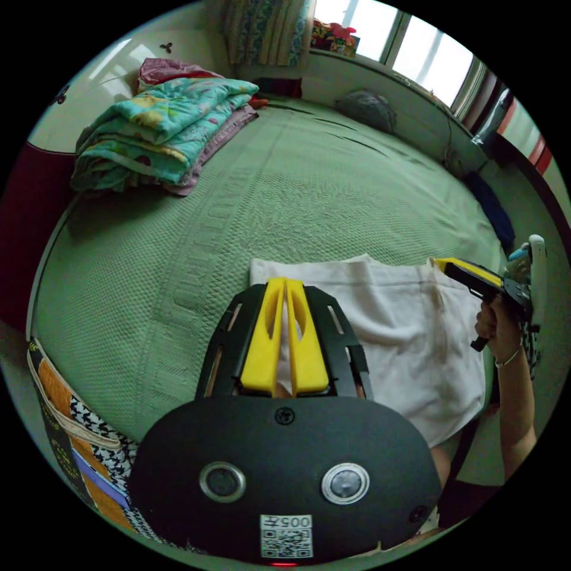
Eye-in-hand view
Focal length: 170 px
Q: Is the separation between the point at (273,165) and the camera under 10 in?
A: No.
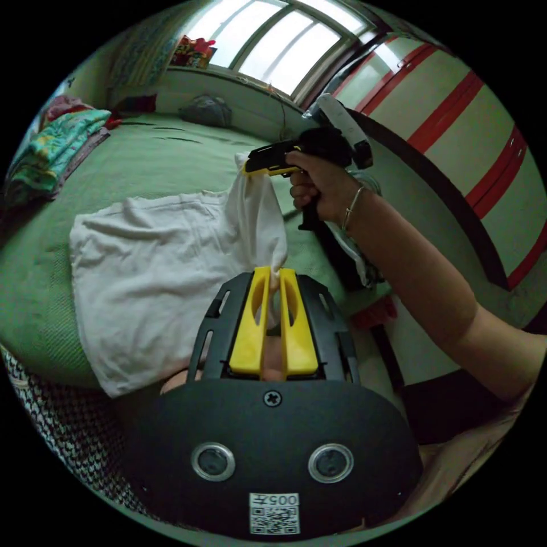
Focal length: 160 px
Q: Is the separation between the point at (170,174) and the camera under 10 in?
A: No.
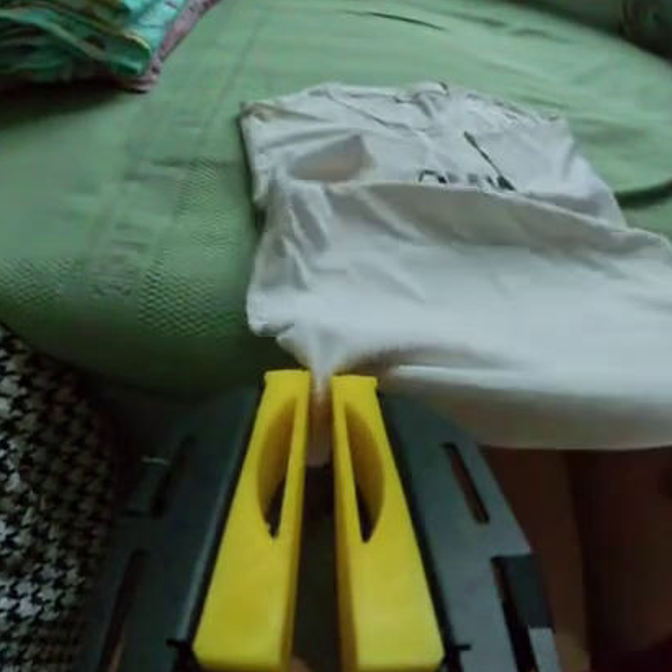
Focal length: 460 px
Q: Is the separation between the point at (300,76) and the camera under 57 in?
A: Yes.
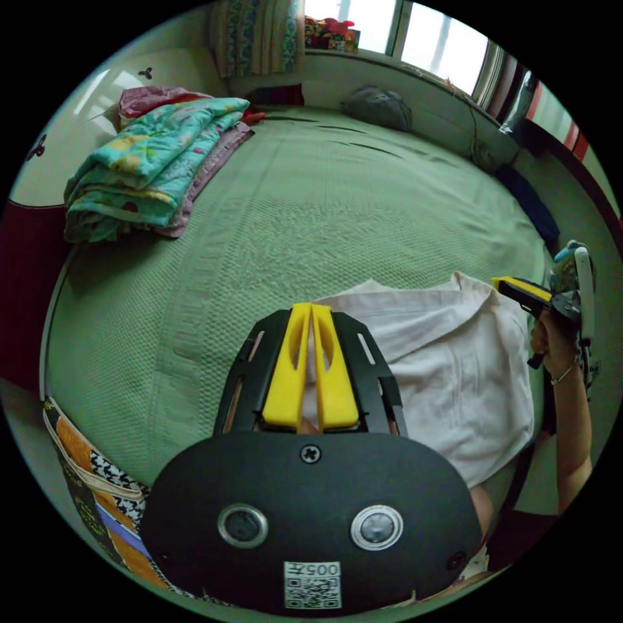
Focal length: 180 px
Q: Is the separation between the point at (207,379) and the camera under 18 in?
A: Yes.
